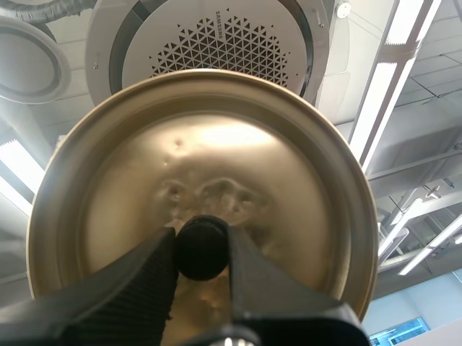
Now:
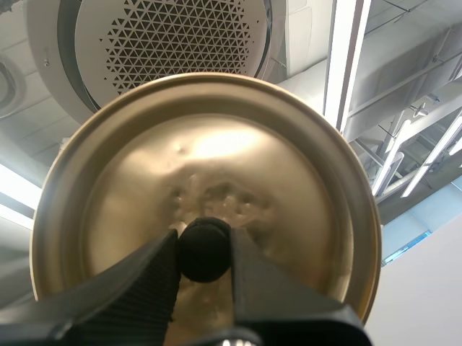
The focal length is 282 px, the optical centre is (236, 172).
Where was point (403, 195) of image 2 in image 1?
[400, 273]
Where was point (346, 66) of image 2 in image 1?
[370, 133]
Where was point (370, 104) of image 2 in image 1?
[385, 174]
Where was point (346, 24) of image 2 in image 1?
[378, 96]
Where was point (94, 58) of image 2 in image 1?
[139, 71]
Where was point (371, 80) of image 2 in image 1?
[391, 151]
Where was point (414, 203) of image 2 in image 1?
[411, 284]
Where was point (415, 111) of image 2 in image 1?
[428, 191]
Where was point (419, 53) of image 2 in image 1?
[442, 138]
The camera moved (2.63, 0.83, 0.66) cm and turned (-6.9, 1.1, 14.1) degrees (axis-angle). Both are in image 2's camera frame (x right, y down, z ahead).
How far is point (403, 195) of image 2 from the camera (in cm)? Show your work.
In image 1: (400, 273)
Lens distortion: small
Corrected for the turn = (400, 273) rotated by (6.9, -1.1, -14.1) degrees = (404, 195)
Parallax in x = 404 - 403 = 1 px, too small to triangulate
Depth by eye ≈ 523.3 cm
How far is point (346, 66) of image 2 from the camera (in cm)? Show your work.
In image 1: (370, 133)
Lens distortion: small
Corrected for the turn = (370, 133) rotated by (6.9, -1.1, -14.1) degrees = (350, 67)
Parallax in x = 350 - 346 = 4 px, too small to triangulate
Depth by eye ≈ 201.0 cm
